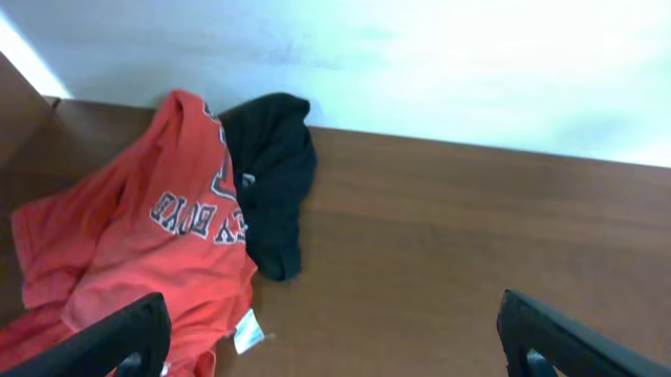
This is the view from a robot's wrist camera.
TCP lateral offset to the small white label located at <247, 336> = 3.8 inches left
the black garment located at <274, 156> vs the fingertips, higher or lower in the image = higher
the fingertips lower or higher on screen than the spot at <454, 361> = higher
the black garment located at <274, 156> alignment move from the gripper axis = 3.3 inches left / 3.5 inches down
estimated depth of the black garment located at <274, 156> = 18.0 inches
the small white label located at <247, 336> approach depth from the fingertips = 7.6 inches
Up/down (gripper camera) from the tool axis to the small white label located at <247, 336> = down
